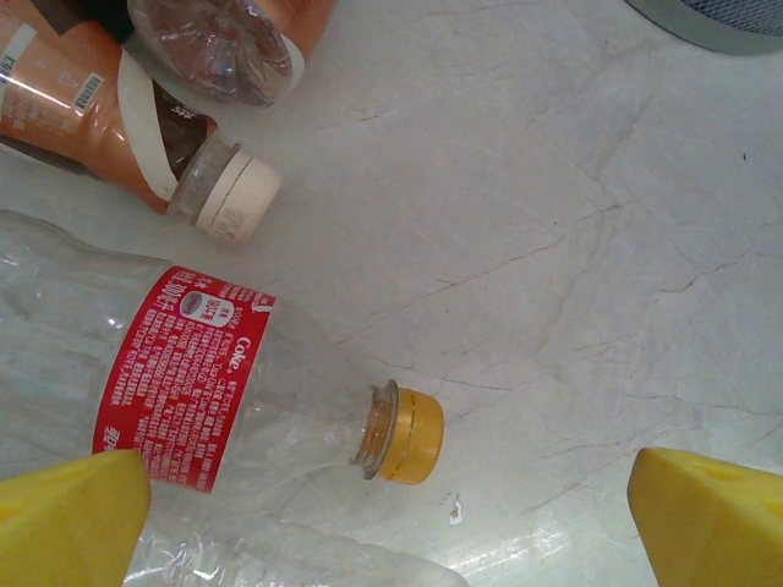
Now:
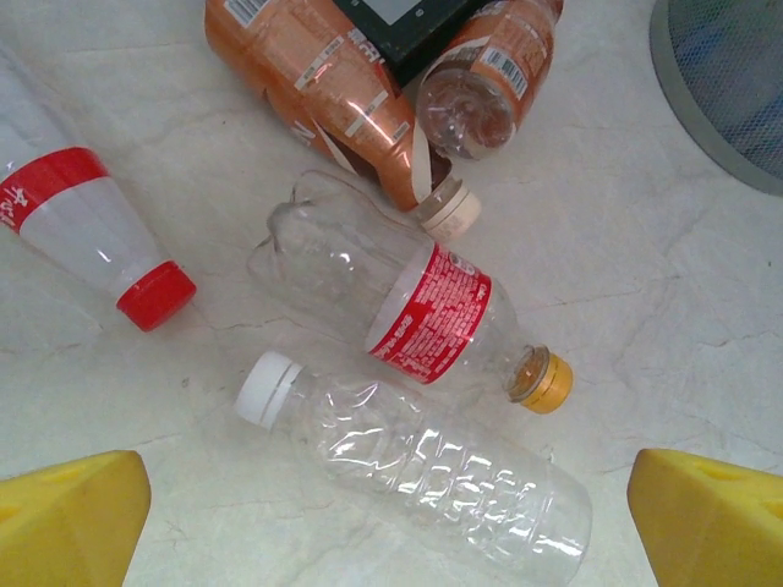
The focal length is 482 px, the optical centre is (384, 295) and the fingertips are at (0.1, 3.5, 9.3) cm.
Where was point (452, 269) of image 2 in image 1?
[179, 328]
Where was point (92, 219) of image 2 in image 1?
out of view
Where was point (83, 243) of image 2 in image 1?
out of view
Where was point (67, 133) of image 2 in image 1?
out of view
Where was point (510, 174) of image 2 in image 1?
[346, 109]
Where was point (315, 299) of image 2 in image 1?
out of view
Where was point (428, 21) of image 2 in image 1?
out of view
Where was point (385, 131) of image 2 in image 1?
[57, 96]
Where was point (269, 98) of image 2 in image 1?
out of view
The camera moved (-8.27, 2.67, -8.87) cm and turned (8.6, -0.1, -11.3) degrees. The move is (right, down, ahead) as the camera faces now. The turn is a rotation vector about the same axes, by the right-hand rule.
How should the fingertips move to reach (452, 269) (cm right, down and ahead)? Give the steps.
In image 1: (179, 328)
Lens distortion: small
Corrected for the turn = (179, 328) rotated by (-8.6, 0.1, 11.3) degrees = (167, 360)
Shift in x = 167 - 452 = -285 px
Pixels from centre = 167 - 384 = -217 px
Depth = (focal length × move right - pixels from centre × move ahead) / shift = (482 × (-8.27) - (-217) × (-8.87)) / (-285) = (-3986.14 - 1924.79) / (-285) = -5910.93 / (-285) = 20.7 cm
Right of the camera = (x - centre x) × depth / focal length = (452 - 384) × 20.7 / 482 = 2.9 cm
Down from the camera = (y - centre y) × depth / focal length = (269 - 295) × 20.7 / 482 = -1.1 cm
From the fingertips = (right, down, depth) - fingertips = (2.9, -1.1, 20.7) - (0.1, 3.5, 9.3) = (2.8, -4.6, 11.4) cm
Would closing now pinch that exact spot? no
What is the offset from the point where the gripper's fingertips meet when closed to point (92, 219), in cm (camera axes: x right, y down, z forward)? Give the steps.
In image 1: out of view, so can't triangulate
Estimated depth ≈ 19.0 cm
Right of the camera = (x - centre x) × depth / focal length = (92 - 384) × 19.0 / 482 = -11.5 cm
Down from the camera = (y - centre y) × depth / focal length = (219 - 295) × 19.0 / 482 = -3.0 cm
From the fingertips = (right, down, depth) - fingertips = (-11.5, -3.0, 19.0) - (0.1, 3.5, 9.3) = (-11.6, -6.5, 9.7) cm
Would closing now pinch that exact spot? no
